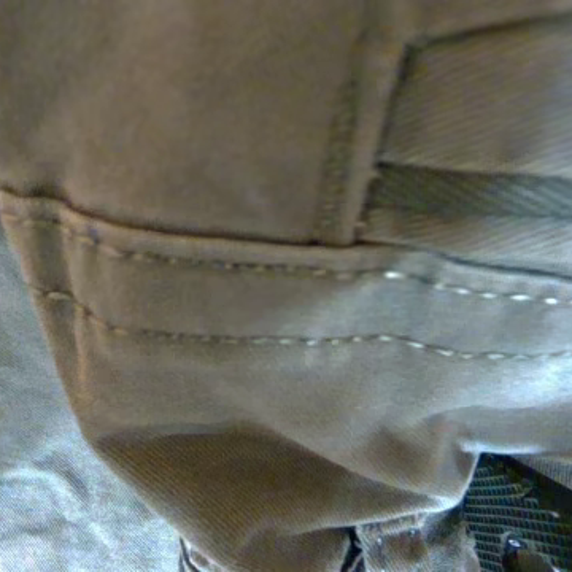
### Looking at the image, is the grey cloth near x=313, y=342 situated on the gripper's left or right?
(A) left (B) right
B

